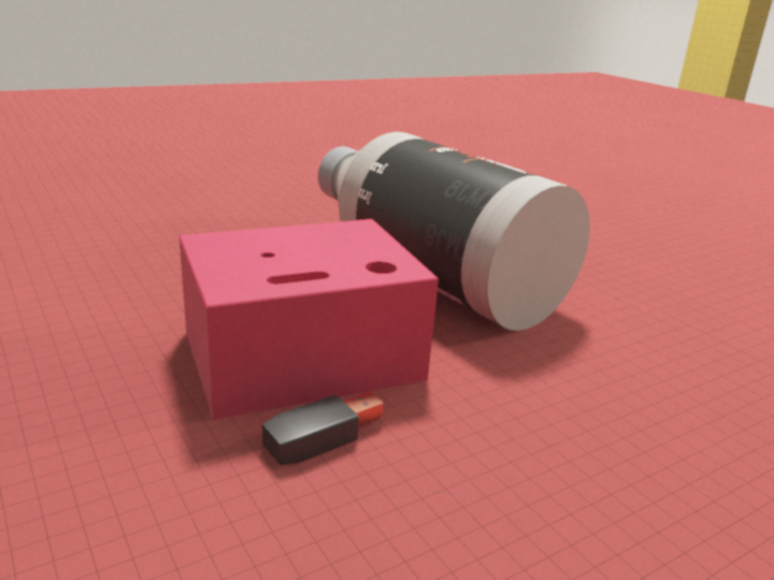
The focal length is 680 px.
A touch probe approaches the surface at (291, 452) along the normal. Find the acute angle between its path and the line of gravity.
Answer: 90°.
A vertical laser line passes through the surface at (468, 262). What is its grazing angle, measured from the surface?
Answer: 2°.
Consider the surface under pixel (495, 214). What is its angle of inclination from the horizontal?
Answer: 48°.
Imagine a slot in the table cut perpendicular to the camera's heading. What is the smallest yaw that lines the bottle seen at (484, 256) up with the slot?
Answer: 51°.
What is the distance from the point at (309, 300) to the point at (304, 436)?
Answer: 4cm.
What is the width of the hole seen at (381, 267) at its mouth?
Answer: 1cm.
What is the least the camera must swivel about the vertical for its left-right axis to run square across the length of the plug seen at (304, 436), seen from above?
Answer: 52°.
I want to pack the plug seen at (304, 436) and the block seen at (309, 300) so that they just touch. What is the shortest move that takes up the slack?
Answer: 1cm.
